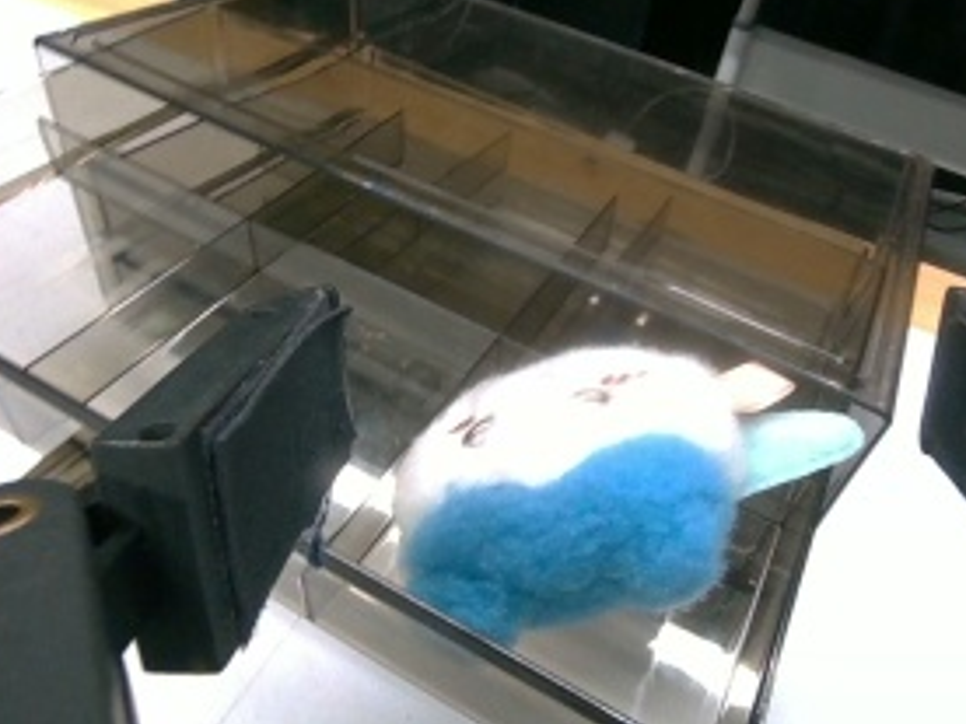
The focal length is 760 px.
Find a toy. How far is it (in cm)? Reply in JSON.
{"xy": [589, 494], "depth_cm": 11.6}
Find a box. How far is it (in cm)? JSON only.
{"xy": [449, 204], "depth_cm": 17.6}
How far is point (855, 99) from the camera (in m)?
1.547
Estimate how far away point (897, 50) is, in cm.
152.9
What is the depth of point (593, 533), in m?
0.114
